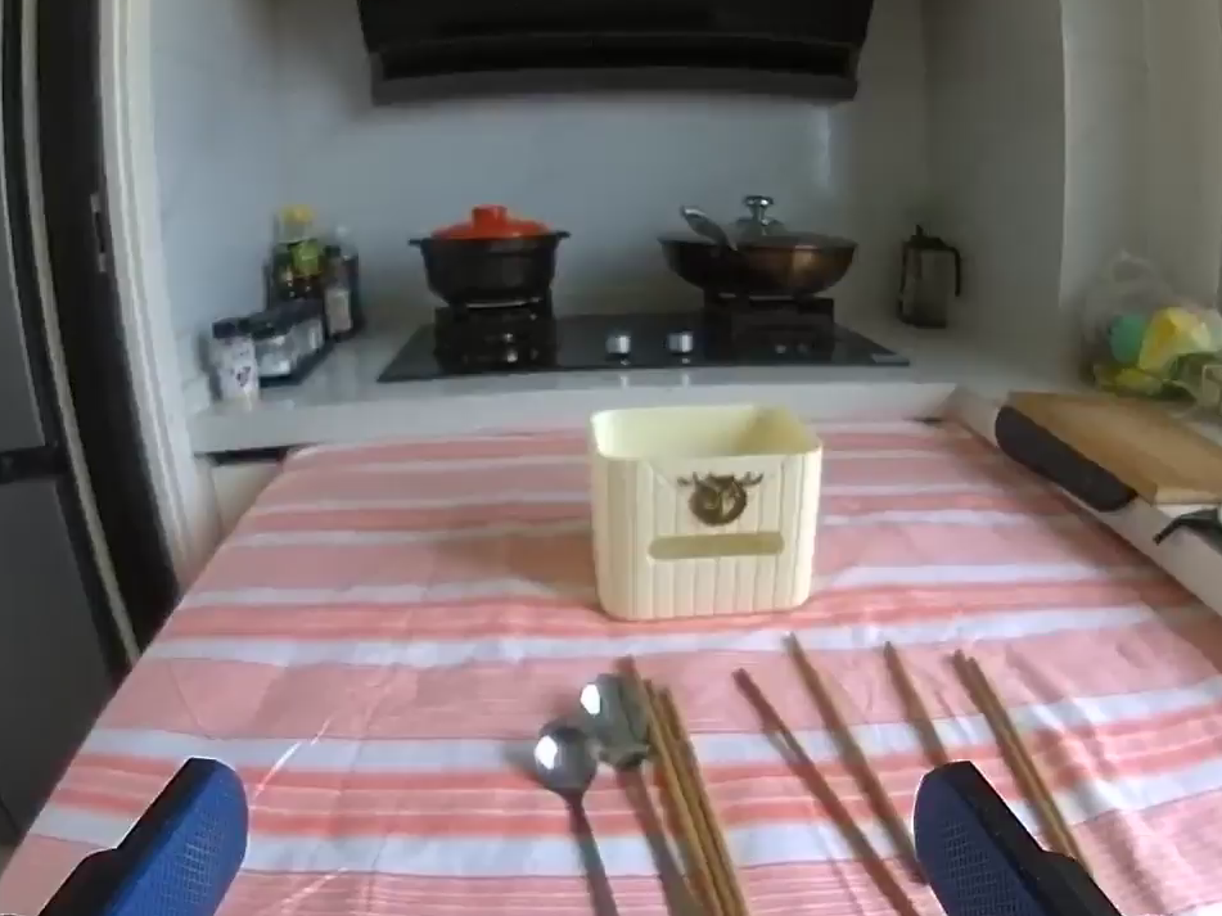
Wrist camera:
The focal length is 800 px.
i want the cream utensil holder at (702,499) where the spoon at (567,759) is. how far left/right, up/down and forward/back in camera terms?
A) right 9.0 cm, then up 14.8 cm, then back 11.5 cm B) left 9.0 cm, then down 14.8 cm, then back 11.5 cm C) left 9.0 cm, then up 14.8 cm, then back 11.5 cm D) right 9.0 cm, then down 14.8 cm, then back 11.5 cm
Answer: B) left 9.0 cm, then down 14.8 cm, then back 11.5 cm
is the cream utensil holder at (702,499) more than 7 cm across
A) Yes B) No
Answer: A) Yes
